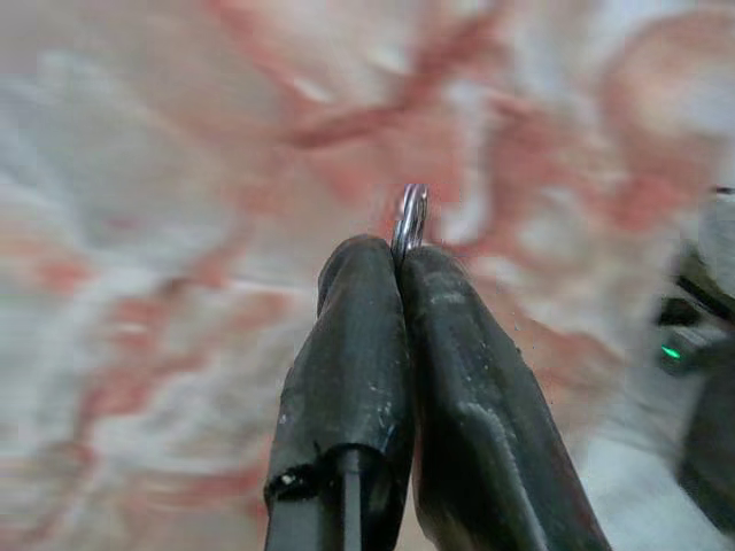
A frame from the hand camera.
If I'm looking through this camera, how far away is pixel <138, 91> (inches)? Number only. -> 6.8
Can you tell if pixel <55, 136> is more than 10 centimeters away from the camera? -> Yes
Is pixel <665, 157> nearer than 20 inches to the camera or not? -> Yes
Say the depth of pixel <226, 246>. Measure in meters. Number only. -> 0.212
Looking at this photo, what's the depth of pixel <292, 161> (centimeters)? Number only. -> 20.2
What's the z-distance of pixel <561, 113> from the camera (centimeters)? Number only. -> 22.6
